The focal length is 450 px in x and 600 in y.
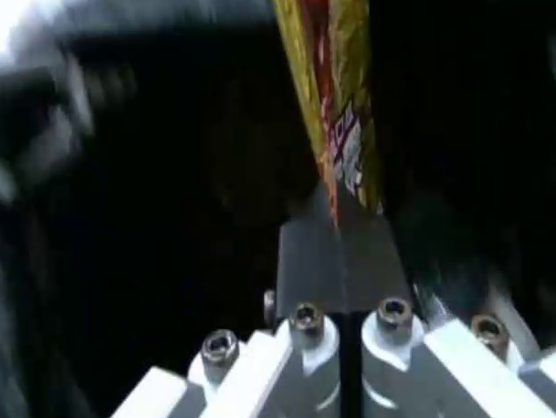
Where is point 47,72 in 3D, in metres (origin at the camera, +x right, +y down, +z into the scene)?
(-0.110, -0.049, 0.216)

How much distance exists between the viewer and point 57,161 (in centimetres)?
22.3

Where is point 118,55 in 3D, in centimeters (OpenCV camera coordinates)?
(-8.3, -6.0, 23.2)

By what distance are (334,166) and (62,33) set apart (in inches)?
6.53

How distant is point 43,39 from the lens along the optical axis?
218 millimetres

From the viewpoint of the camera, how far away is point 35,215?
224mm

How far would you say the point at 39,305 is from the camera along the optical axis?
0.213 meters

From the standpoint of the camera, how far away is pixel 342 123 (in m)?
0.120

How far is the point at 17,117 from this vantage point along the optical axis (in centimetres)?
20.2

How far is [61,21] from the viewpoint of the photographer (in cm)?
22.2

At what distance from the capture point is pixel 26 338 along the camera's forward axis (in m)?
0.203

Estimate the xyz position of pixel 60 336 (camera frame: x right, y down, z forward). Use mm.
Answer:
(-101, 44, 217)

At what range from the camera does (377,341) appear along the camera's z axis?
0.271 feet
